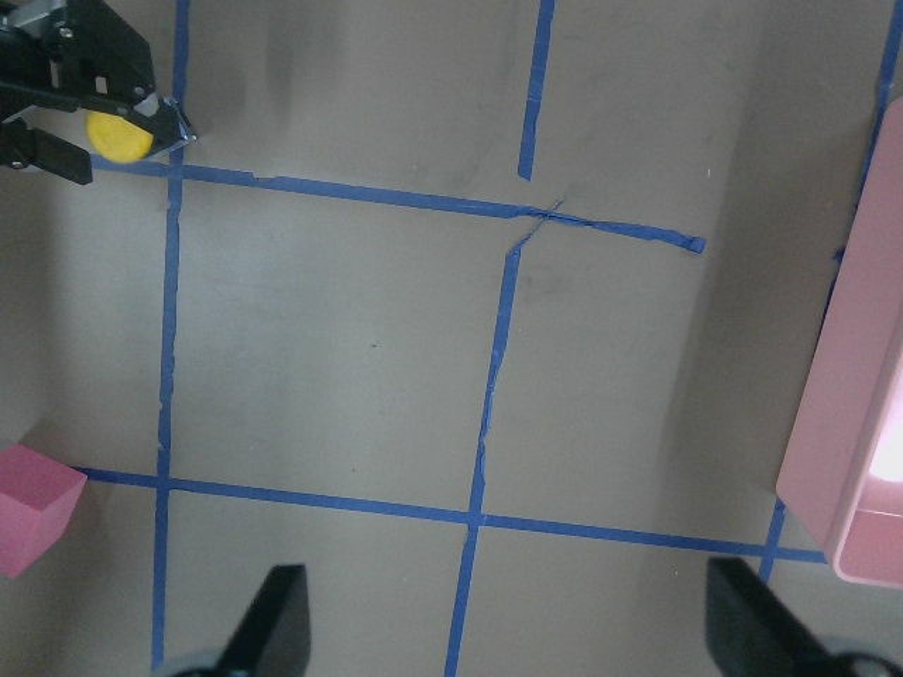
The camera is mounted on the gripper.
Prompt: Approach-axis distance from fingertips to the pink bin at (841, 473), please. Use mm. Use a full sentence.
Response: Counting only the direction the gripper points, the pink bin at (841, 473) is ahead of the jaw tips by 260 millimetres.

Prompt: what correction lines the end effector up with the round yellow cap? horizontal and vertical
Use mm. Use a full sentence.
Response: The horizontal and vertical correction to target the round yellow cap is 206 millimetres to the left and 147 millimetres up.

Prompt: The pink bin at (841, 473), left or right of the fingertips, and how much in mm? Use a full sentence.
Response: The left-right offset of the pink bin at (841, 473) with respect to the end effector is 238 millimetres to the right.

Prompt: Along the approach direction, how far is the round yellow cap past the fingertips in mm? Use a full sentence.
Response: The gripper's remaining advance to be level with the round yellow cap is 233 millimetres.

